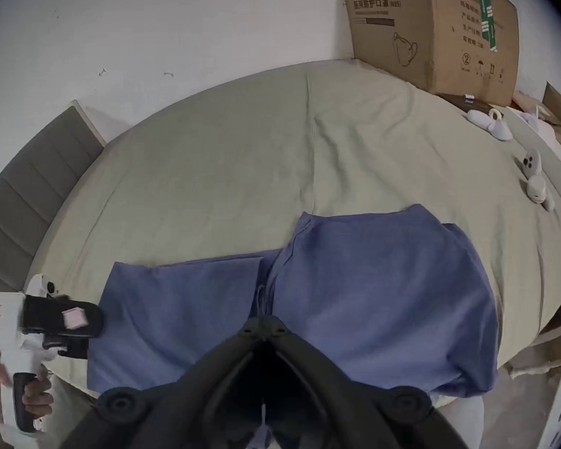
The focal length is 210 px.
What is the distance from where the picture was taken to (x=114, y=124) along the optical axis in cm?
85.3

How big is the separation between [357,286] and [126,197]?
1.546 ft

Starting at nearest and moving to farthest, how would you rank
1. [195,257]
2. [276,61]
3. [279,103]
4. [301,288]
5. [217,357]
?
1. [217,357]
2. [301,288]
3. [195,257]
4. [279,103]
5. [276,61]

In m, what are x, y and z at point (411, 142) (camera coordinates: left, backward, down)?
(-0.222, -0.289, -0.138)

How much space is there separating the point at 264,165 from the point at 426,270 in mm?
259

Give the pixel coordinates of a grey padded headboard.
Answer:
(25,195)

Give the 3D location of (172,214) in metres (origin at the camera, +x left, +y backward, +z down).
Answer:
(0.168, -0.293, -0.017)

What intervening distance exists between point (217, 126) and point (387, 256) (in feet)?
1.544

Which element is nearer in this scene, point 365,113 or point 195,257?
point 195,257

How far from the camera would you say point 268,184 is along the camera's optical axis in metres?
0.285

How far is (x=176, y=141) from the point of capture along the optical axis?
0.475 meters

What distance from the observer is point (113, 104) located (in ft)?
2.502

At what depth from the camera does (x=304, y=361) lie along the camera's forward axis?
6.2 centimetres

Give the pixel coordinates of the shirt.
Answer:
(385, 294)

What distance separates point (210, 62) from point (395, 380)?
46.26 inches

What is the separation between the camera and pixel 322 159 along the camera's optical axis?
29.4 cm

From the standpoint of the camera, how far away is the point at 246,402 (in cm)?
6.1

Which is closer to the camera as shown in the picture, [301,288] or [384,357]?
[384,357]

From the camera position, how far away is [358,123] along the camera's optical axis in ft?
1.130
